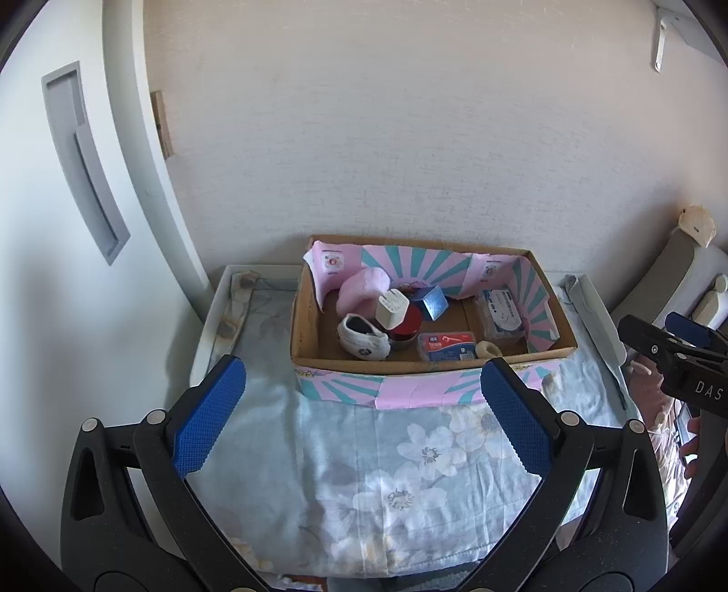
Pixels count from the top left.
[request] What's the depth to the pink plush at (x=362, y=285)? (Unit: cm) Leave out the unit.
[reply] 34.7
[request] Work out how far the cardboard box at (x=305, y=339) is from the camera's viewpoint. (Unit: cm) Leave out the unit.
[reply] 29.6
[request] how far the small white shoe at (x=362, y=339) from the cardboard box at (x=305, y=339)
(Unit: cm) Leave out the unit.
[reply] 6.8
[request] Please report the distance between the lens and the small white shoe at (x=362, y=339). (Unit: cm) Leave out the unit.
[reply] 32.4
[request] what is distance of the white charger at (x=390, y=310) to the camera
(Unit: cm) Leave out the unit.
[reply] 33.0
